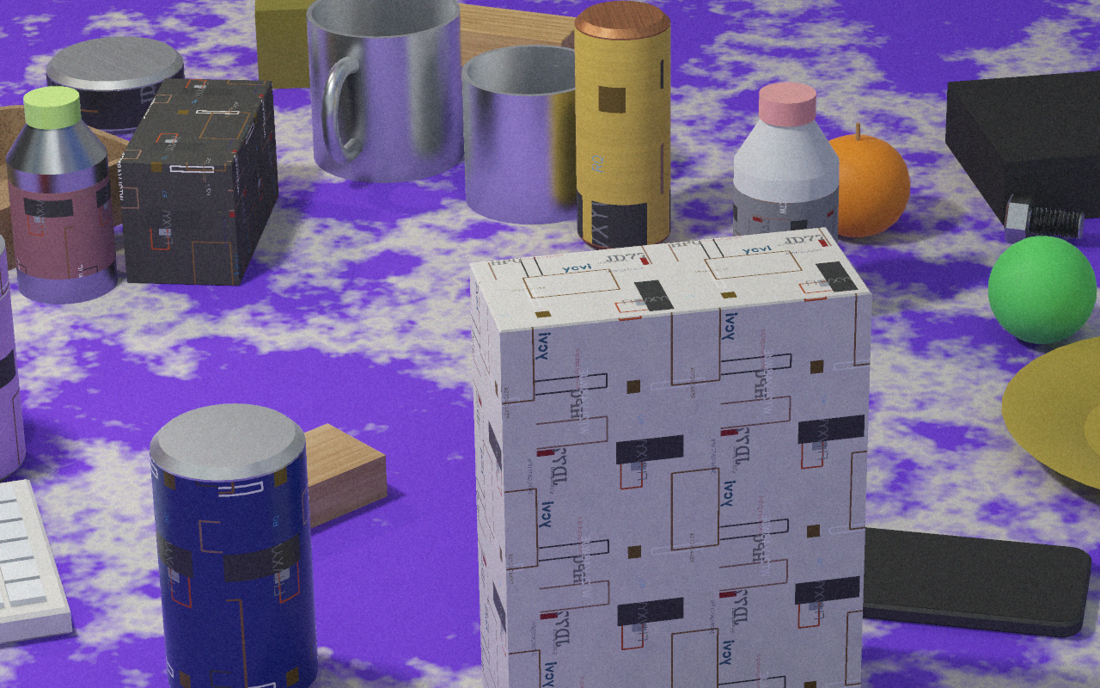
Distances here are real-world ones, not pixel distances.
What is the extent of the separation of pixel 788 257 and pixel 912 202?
564 mm

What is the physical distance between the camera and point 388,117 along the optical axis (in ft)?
6.274

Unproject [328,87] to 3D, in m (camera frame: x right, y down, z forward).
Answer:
(-0.127, -0.148, 1.878)

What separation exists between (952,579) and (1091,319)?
0.306 m

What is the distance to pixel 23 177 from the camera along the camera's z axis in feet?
5.771

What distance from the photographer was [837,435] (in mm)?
1336

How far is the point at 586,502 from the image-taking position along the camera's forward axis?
4.350 ft

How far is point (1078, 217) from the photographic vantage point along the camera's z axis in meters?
1.826

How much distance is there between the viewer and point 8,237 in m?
1.821

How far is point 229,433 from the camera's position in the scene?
138.5 cm

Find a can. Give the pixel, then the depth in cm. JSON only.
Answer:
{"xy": [115, 78], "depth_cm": 199.3}

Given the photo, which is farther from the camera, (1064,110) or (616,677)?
(1064,110)

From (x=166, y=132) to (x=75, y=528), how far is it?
1.067ft

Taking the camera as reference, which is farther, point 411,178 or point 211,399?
point 411,178

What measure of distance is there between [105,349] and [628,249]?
47.1cm

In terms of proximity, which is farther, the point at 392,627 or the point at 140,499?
the point at 140,499

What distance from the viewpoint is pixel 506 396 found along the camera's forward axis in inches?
51.08

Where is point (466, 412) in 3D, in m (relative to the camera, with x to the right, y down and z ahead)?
(-0.043, 0.035, 1.664)
